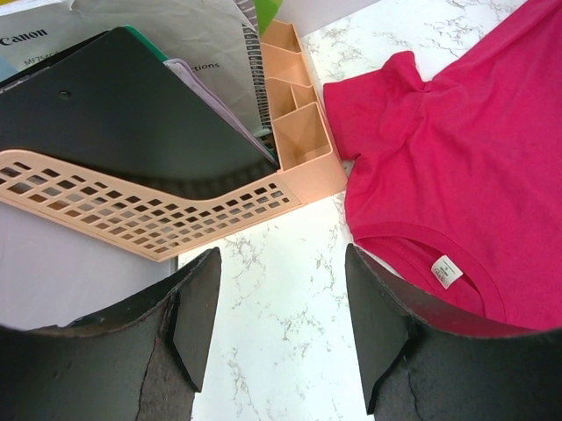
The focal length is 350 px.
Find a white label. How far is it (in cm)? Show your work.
Pixel: (448, 272)
Endpoints: (436, 262), (454, 281)
Size in the image = sqrt((454 - 436)^2 + (281 - 262)^2) = 26 px
Physical size ≈ 2.5 cm
Distance = focal length * physical size / size in the image = 350 * 2.5 / 26 = 33.7 cm
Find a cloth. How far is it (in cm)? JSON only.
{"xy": [455, 179], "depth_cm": 40.4}
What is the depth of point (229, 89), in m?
0.350
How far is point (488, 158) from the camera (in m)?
0.395
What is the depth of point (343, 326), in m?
0.391
